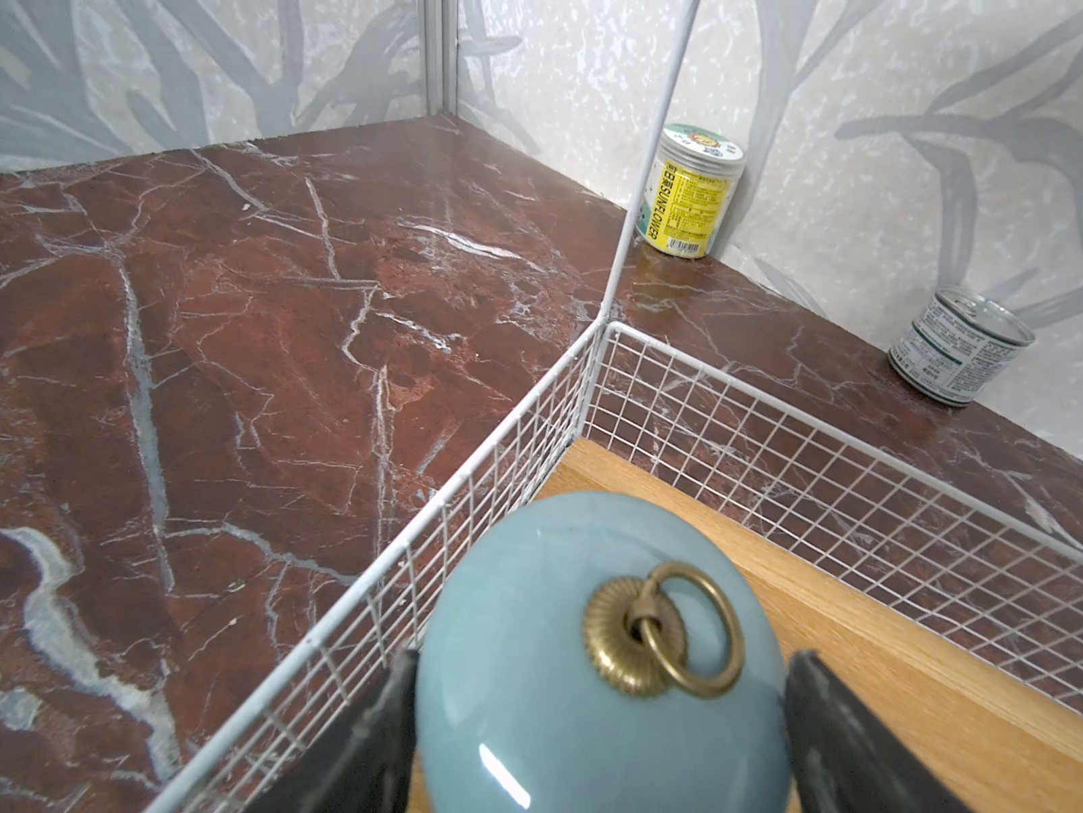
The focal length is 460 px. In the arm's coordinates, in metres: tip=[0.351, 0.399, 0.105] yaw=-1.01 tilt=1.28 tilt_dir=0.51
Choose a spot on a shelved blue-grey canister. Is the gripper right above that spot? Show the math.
Shelved blue-grey canister: at (551, 730)
Going straight down, the gripper lands at: (604, 671)
Error right in the picture ≈ -0.011 m
Error up in the picture ≈ -0.013 m
Picture right, in the arm's axes = (cos(yaw), sin(yaw)) = (cos(-1.01), sin(-1.01)) = (0.532, -0.847)
Picture up, in the arm's axes = (-sin(yaw), cos(yaw)) = (0.847, 0.532)
Move = error right × picture right + error up × picture up = -0.011 × (0.532, -0.847) + (-0.013) × (0.847, 0.532) = (-0.017, 0.002) m
Goal = tip + move = (0.351, 0.399) + (-0.017, 0.002) = (0.334, 0.401) m
Distance to move = √((-0.017)² + 0.002²) = 0.017 m
Lined up (within 0.02 m)? 0.017 < 0.02, so yes
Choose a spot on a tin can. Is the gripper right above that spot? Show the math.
Tin can: at (966, 337)
Going straight down, the gripper lands at: (604, 671)
Error right in the picture ≈ 0.287 m
Error up in the picture ≈ 0.257 m
Picture right, in the arm's axes = (cos(yaw), sin(yaw)) = (cos(-1.01), sin(-1.01)) = (0.532, -0.847)
Picture up, in the arm's axes = (-sin(yaw), cos(yaw)) = (0.847, 0.532)
Move = error right × picture right + error up × picture up = 0.287 × (0.532, -0.847) + 0.257 × (0.847, 0.532) = (0.370, -0.106) m
Goal = tip + move = (0.351, 0.399) + (0.370, -0.106) = (0.721, 0.293) m
Distance to move = √(0.370² + (-0.106)²) = 0.385 m
Lined up (within 0.02 m)? 0.385 ≥ 0.02, so no
